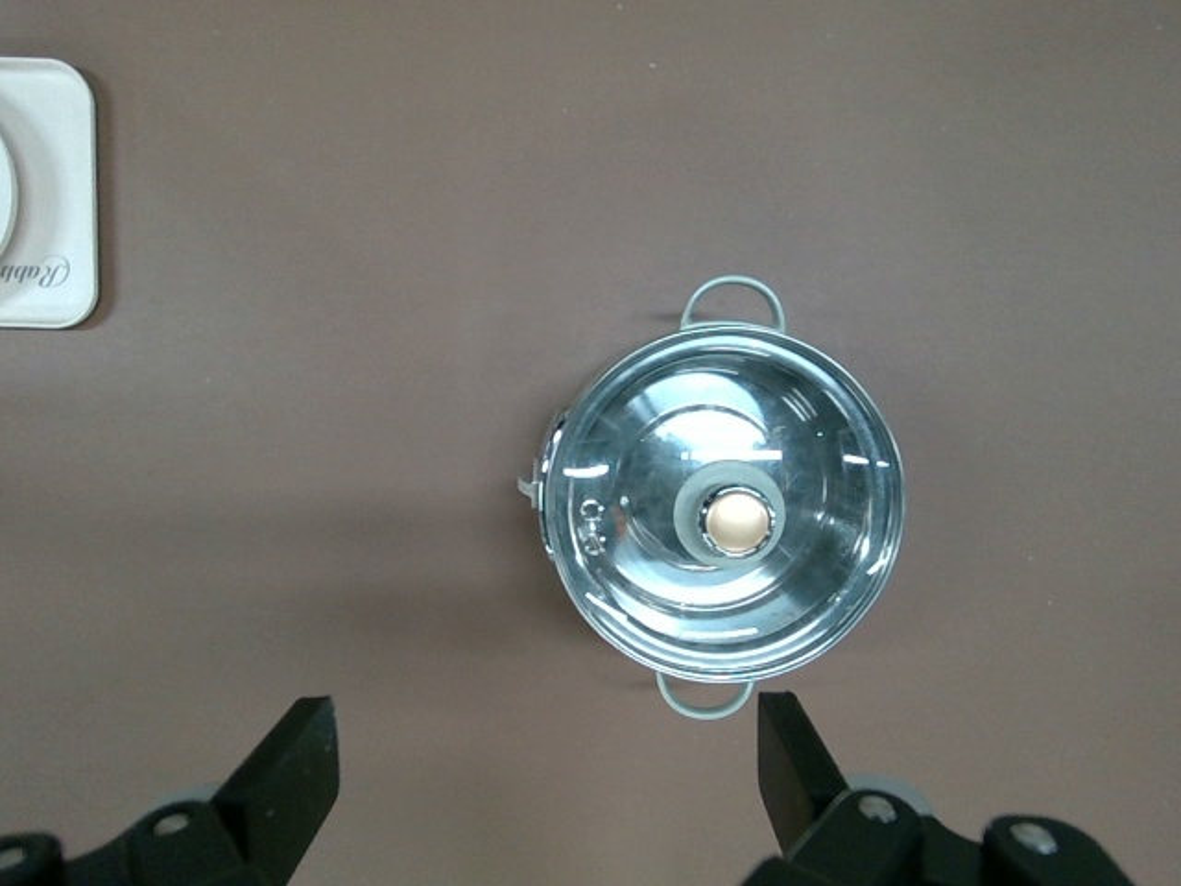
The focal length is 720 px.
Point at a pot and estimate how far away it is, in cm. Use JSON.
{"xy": [715, 490], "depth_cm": 43.7}
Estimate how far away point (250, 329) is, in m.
0.61
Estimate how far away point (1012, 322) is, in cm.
59.7
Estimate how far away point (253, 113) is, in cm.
59.5
